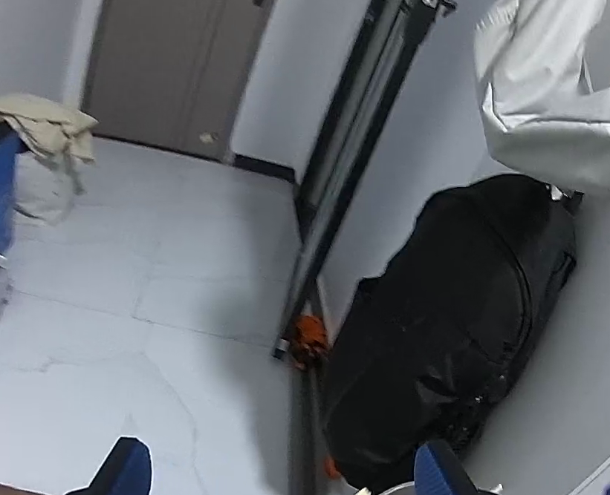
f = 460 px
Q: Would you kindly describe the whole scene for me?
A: The view is tilted and shows a room with a pale, marble-look floor, light walls and a closed grey-brown door at the back. A large black bag rests on the right near some dark poles, with white material hanging above it. Beige fabric is draped over something on the left, and two dark blue gripper tips show at the bottom edge.
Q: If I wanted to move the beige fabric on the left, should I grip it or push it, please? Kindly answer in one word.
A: Grip
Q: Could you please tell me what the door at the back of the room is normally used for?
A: It is normally used to enter or leave a room and to close it off.
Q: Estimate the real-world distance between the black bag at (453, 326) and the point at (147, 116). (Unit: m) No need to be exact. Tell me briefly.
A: Estimated: 2.2 m.
